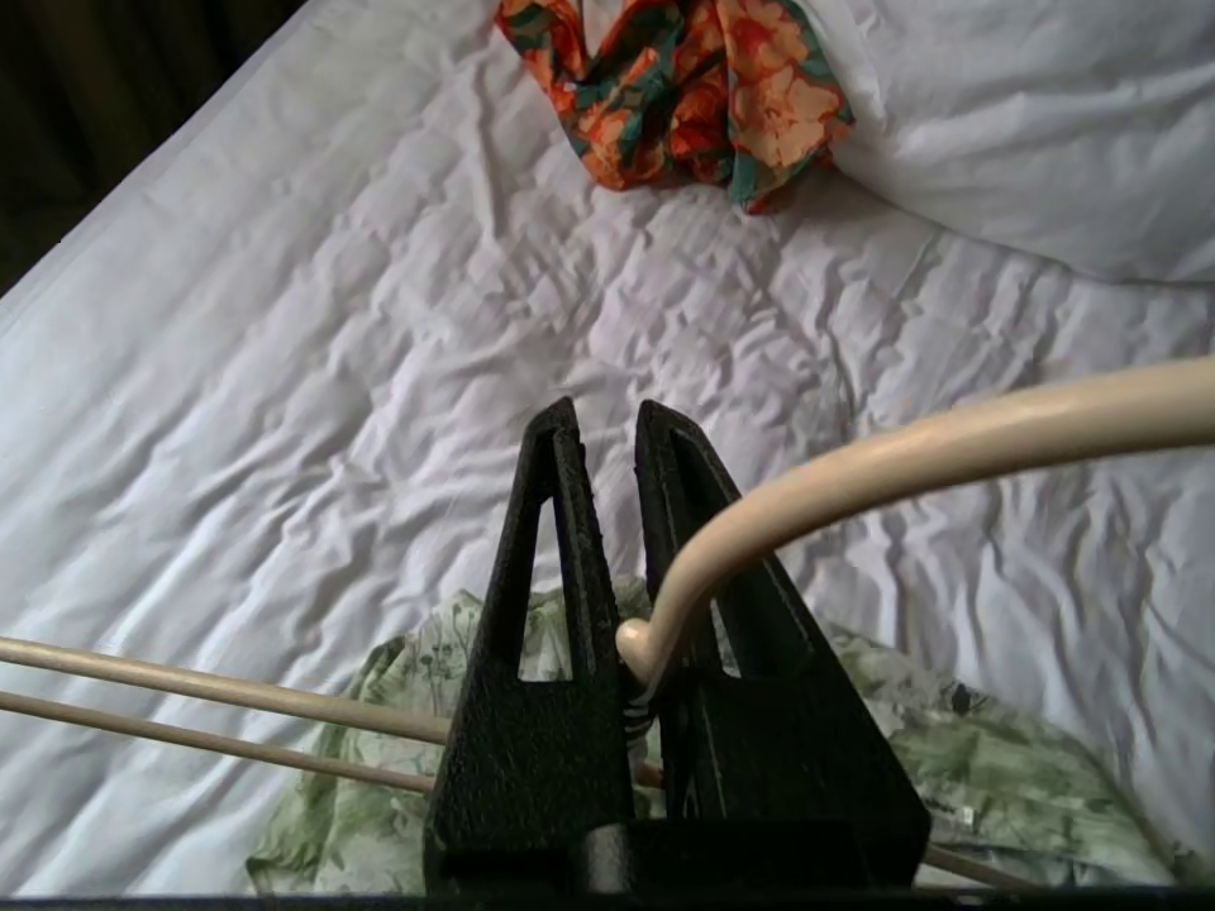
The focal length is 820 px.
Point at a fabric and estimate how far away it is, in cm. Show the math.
Position in the image: (701, 103)
Opposite edges: (553, 105), (846, 105)
Size in the image = 846 - 553 = 293 px
Real size ≈ 27.2 cm
Depth = focal length * real size / size in the image = 820 * 27.2 / 293 = 76.1 cm
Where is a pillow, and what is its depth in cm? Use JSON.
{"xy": [1118, 134], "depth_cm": 65.1}
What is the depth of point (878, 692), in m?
0.567
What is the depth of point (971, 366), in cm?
70.3
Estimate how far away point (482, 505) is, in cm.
63.8
